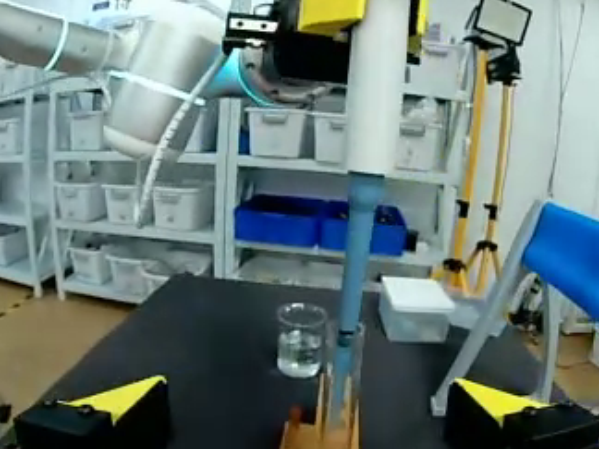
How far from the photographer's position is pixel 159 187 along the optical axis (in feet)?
6.578

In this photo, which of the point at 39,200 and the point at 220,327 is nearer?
the point at 220,327

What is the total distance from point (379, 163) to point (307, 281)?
1.988 metres

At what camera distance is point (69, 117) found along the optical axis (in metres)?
2.223

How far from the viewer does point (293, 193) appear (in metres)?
2.475

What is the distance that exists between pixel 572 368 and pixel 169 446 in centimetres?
229.1

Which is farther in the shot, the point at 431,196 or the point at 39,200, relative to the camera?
the point at 39,200

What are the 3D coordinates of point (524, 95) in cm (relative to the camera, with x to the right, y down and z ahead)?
(145.2, -86.7, 214.7)

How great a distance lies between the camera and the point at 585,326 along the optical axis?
85.10 inches

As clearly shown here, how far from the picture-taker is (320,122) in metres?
1.751

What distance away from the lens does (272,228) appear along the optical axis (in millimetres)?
1900

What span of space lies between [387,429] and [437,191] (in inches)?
84.59

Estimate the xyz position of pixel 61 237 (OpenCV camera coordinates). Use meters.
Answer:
(-1.643, 0.068, 2.342)

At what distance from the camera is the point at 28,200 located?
6.834ft

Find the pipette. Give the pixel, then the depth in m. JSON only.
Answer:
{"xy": [368, 93], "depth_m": 0.161}

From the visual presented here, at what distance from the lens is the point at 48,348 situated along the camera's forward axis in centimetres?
167.4

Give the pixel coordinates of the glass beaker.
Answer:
(300,340)

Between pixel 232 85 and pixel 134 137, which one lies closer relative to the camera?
pixel 134 137

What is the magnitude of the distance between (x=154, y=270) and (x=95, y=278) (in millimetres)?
522
